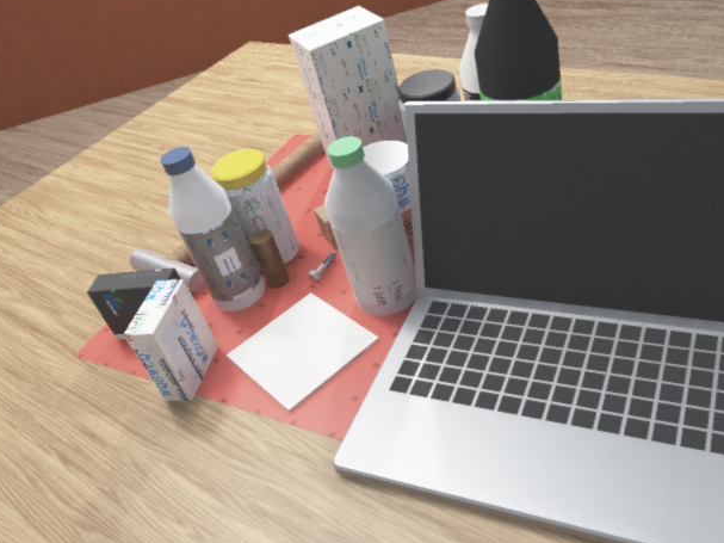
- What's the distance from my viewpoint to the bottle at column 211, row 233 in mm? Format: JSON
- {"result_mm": 699}
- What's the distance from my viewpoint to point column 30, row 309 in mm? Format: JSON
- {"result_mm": 858}
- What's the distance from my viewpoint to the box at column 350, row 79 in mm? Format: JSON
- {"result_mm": 819}
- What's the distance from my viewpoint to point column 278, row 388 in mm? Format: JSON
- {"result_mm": 654}
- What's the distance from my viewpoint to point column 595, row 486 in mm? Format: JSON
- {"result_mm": 498}
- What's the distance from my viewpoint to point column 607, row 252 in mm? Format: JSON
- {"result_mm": 591}
